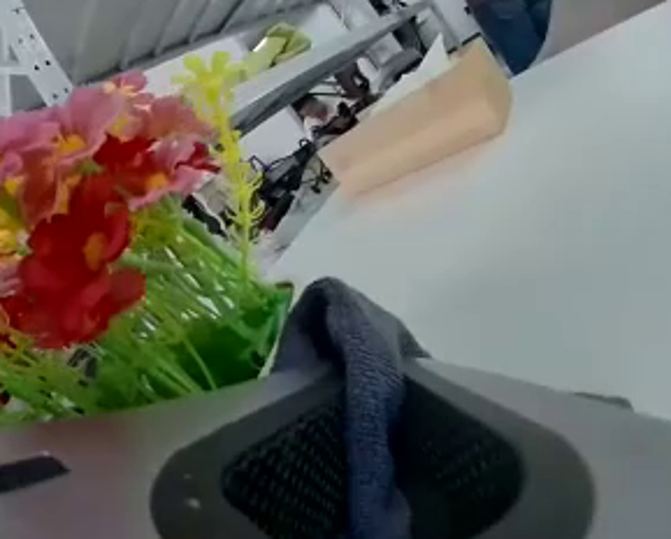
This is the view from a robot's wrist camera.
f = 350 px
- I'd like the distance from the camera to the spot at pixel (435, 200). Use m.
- Roughly 0.304 m.
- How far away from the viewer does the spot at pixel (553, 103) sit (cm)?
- Roughly 27.0 cm.
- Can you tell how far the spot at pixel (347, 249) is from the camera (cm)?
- Roughly 36.6 cm.
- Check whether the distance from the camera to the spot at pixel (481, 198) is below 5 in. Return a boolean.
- False
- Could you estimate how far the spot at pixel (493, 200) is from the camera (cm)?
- Roughly 24.0 cm.
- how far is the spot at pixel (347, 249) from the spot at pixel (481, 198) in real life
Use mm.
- Roughly 155 mm.
